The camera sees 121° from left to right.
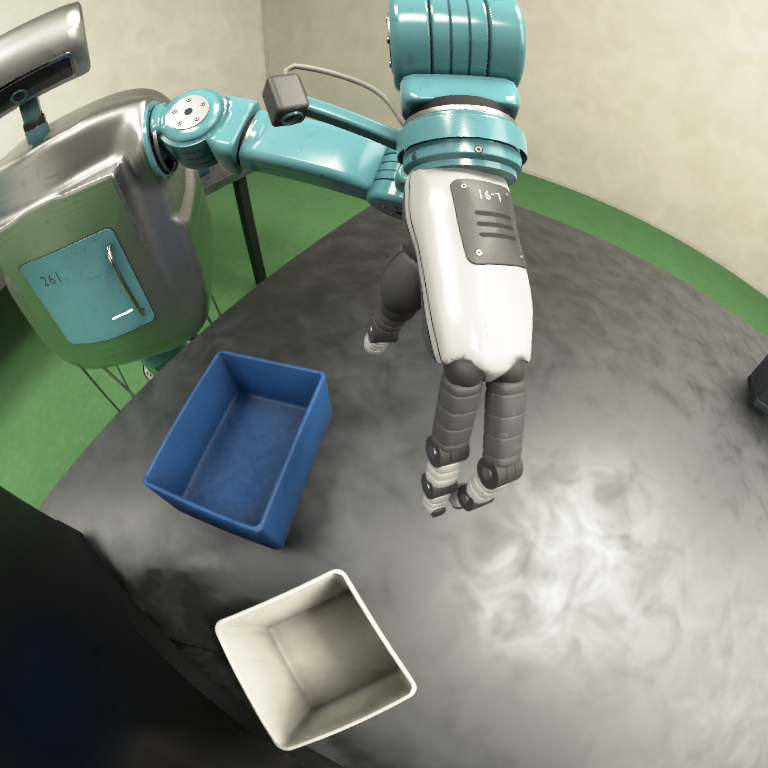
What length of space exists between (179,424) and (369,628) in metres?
0.281

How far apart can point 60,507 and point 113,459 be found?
0.113 meters

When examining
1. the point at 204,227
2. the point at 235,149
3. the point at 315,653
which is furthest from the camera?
the point at 204,227

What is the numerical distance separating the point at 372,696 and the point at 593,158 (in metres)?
4.366

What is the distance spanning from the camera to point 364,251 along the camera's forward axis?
666 millimetres

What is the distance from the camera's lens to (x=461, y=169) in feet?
0.454

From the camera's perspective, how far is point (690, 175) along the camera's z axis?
2.327 metres

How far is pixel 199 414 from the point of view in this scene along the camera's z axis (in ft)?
1.229

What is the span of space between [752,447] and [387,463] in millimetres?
656

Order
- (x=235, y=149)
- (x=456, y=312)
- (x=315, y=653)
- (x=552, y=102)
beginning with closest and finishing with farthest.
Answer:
(x=456, y=312), (x=315, y=653), (x=235, y=149), (x=552, y=102)

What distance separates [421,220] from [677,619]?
49.9cm

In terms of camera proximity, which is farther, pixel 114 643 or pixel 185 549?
pixel 185 549

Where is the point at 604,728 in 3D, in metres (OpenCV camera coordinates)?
(0.230, 0.359, 0.203)

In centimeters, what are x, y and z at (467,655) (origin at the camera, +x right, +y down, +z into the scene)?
(8.0, 26.0, 27.4)

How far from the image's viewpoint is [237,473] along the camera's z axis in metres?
0.383

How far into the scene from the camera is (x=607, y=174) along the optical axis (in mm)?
2914

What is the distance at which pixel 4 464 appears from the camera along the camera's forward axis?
1164mm

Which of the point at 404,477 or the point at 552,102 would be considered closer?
the point at 404,477

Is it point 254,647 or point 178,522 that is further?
point 178,522

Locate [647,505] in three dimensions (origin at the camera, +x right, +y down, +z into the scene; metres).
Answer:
(0.337, 0.156, 0.361)

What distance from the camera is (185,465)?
360mm

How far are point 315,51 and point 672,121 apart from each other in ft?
14.268

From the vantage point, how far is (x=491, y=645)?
0.916 ft
